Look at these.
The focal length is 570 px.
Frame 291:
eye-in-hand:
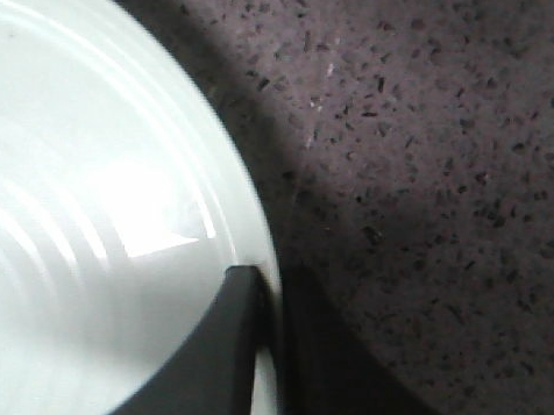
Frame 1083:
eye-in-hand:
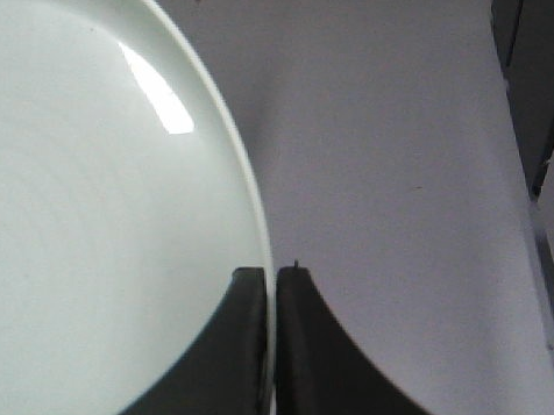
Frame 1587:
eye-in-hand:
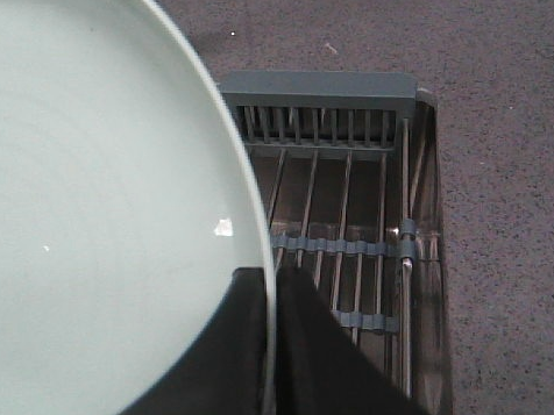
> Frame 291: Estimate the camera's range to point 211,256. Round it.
Around 12 cm.
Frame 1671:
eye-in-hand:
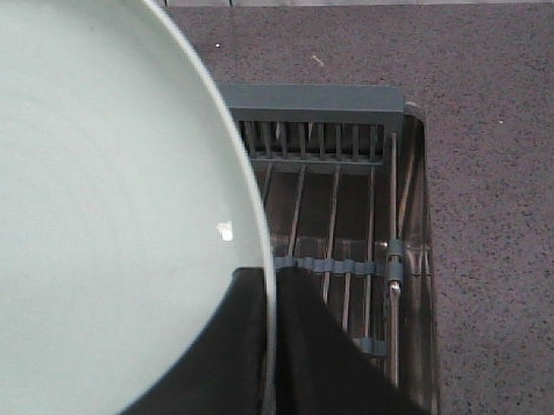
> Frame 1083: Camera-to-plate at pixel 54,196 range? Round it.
15 cm from the camera.
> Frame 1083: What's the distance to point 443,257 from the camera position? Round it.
It's roughly 138 cm from the lens.
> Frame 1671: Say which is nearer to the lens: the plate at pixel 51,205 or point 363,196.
the plate at pixel 51,205
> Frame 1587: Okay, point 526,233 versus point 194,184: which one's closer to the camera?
Point 194,184, by the look of it.
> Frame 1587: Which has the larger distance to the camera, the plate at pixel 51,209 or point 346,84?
That would be point 346,84.
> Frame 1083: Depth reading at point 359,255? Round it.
I'd say 140 cm.
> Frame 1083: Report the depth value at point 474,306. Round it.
Looks like 128 cm.
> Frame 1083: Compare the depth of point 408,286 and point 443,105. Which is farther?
Point 443,105.
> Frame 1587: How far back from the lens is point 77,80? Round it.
Its depth is about 15 cm.
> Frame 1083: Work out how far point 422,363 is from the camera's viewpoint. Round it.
Maybe 121 cm.
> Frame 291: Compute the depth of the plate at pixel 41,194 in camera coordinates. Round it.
About 13 cm.
